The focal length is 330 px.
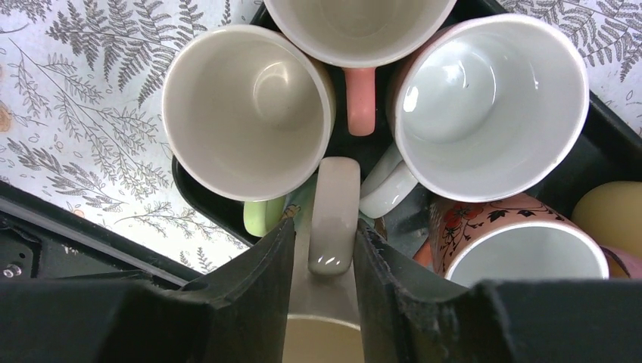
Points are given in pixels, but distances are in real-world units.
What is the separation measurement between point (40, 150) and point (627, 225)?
44.7cm

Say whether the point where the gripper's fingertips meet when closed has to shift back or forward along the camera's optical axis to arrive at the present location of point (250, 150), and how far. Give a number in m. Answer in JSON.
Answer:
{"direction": "forward", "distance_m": 0.056}

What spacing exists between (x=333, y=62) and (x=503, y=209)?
11.5cm

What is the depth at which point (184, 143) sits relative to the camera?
160mm

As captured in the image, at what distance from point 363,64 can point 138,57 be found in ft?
0.645

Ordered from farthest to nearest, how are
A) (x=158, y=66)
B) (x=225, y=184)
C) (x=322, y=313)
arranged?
(x=158, y=66), (x=225, y=184), (x=322, y=313)

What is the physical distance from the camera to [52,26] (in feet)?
0.800

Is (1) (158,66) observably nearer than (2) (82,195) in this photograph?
Yes

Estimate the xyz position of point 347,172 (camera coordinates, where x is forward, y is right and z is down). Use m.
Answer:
(0.145, 0.010, -0.006)

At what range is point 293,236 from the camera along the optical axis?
0.454 feet

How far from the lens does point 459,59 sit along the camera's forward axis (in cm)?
22.1

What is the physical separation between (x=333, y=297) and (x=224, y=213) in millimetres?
169

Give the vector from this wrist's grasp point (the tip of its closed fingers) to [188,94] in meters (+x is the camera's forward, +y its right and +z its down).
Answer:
(0.004, -0.063, -0.061)

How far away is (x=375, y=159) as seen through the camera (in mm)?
256

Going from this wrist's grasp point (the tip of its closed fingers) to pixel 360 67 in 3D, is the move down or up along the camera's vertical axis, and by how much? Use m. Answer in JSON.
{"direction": "up", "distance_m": 0.068}

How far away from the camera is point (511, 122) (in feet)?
0.674

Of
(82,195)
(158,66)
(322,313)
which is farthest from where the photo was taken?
(82,195)

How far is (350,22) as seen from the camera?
22.2cm

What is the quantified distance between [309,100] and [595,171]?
0.222 m

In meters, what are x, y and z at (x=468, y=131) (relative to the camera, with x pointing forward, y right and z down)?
(0.239, 0.105, -0.040)

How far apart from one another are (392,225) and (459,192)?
4.40 inches

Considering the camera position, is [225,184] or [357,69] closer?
[357,69]

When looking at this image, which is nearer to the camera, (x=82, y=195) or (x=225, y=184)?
(x=225, y=184)

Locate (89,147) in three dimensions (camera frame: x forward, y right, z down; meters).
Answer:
(0.278, -0.201, -0.032)

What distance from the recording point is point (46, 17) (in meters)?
0.242

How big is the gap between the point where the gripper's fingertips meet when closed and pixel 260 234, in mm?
59

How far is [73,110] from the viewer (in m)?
0.267
